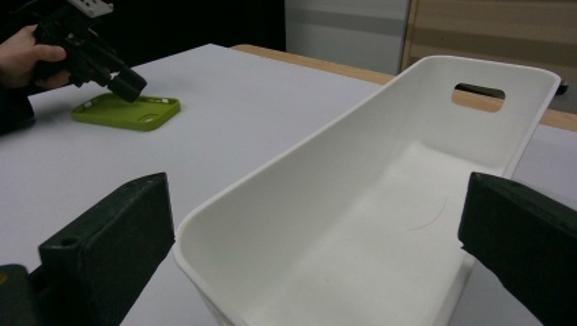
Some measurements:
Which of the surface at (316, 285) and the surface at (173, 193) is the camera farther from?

surface at (173, 193)

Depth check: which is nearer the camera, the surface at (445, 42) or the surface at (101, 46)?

surface at (101, 46)

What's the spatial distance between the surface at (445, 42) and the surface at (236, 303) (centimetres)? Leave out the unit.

151.8

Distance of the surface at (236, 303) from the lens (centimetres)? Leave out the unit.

16.7

